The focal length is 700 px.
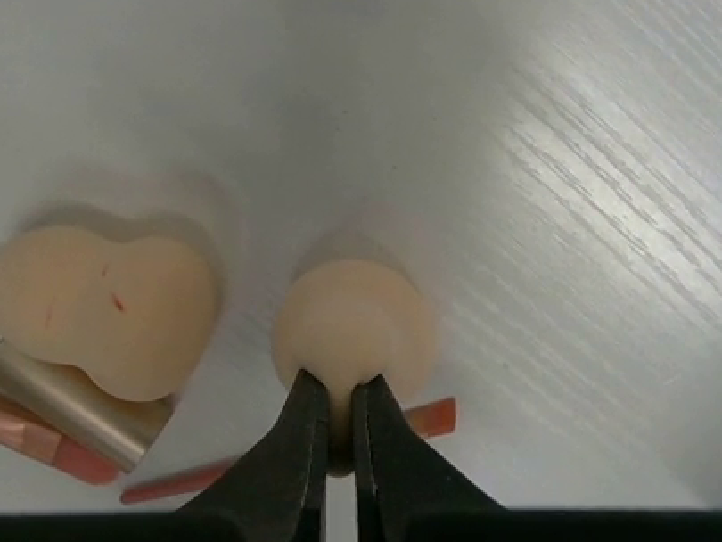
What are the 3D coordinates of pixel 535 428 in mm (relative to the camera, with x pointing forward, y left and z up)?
(185, -46, -42)

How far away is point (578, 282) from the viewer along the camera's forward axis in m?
0.171

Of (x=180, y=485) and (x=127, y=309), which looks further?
(x=180, y=485)

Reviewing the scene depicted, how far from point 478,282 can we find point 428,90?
0.158ft

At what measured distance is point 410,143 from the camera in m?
0.164

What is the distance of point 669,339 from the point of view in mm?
173

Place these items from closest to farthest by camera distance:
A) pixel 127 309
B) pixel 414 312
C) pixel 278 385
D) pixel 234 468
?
pixel 234 468 → pixel 127 309 → pixel 414 312 → pixel 278 385

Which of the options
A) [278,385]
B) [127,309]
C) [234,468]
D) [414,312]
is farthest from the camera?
[278,385]

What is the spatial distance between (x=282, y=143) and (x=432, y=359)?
0.066 meters

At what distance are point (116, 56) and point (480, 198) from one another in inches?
3.64

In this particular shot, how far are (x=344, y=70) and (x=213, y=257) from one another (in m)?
0.058

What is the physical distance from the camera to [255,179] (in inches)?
6.76

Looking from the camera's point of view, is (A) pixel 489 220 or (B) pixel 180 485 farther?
(B) pixel 180 485

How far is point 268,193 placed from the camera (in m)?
0.172

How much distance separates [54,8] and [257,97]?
0.171 feet

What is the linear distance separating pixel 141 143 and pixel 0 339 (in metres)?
0.062

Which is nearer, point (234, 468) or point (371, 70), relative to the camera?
point (234, 468)

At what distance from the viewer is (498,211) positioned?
16.7 cm

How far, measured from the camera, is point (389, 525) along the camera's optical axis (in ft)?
0.229

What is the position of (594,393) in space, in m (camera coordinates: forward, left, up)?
(0.180, -0.060, -0.031)

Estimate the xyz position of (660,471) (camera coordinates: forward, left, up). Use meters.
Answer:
(0.185, -0.080, -0.053)

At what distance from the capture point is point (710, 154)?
0.516 feet

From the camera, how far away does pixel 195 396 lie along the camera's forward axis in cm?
19.4
